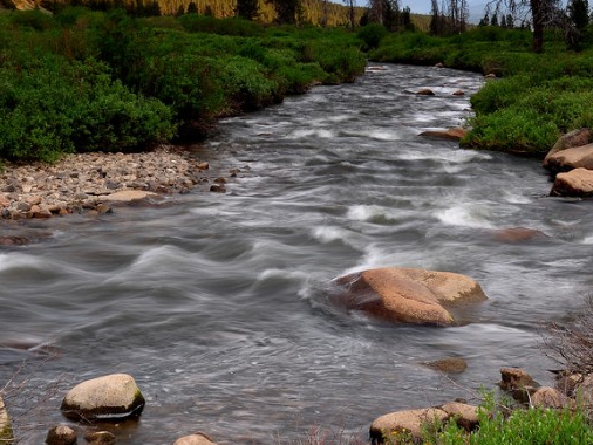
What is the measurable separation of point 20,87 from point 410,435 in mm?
13721

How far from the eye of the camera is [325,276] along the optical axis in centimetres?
1028

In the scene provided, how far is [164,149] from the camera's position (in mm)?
18748

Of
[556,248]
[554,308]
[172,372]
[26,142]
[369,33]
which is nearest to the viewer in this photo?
[172,372]

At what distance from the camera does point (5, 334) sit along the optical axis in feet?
26.5

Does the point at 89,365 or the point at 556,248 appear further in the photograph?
the point at 556,248

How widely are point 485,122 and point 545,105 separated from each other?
1574 millimetres

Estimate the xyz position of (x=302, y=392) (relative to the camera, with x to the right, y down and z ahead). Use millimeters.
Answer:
(50, 1372, 6658)

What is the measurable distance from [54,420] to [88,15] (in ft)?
92.7

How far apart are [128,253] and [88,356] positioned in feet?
12.0

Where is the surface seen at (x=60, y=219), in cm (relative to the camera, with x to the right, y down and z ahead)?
(-368, -5, 1259)

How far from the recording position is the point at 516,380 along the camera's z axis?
6696 millimetres

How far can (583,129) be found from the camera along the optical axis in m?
17.7

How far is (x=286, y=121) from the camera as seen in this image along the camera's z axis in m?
24.5

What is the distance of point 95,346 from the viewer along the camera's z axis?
786cm

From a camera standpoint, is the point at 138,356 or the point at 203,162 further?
the point at 203,162

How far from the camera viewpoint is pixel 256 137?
21.5m

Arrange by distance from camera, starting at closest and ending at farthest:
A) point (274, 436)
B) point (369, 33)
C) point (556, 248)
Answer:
point (274, 436), point (556, 248), point (369, 33)

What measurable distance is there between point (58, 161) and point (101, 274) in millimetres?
6311

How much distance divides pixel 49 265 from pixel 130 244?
137 cm

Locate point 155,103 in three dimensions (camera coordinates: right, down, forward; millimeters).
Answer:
(-3342, -2813, 19018)

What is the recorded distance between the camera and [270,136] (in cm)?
2172

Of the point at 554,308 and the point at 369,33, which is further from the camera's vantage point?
the point at 369,33
